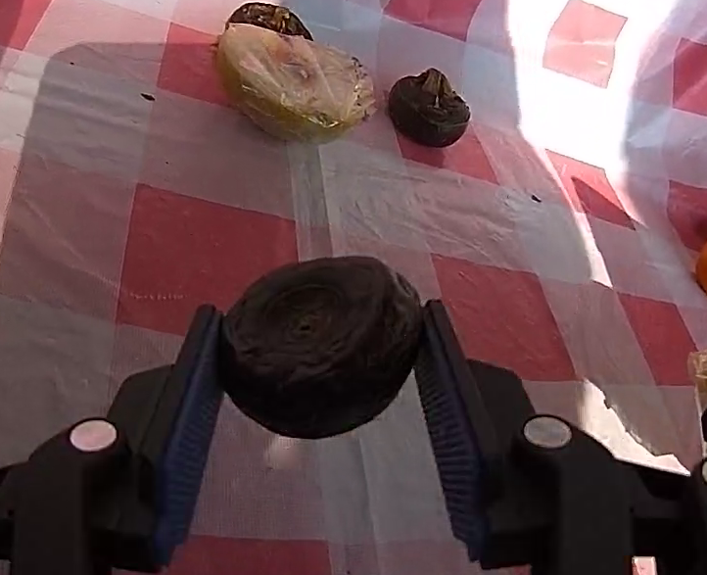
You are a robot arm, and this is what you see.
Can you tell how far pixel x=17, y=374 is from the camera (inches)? approx. 5.2 in
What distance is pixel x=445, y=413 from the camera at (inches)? approx. 3.9 in
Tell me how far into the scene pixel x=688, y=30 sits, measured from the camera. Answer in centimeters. approx. 35.9 cm
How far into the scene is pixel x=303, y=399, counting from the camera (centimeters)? approx. 10.6 cm
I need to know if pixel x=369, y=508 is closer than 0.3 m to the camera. yes
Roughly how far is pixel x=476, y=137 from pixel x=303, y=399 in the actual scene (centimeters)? approx. 24.3 cm
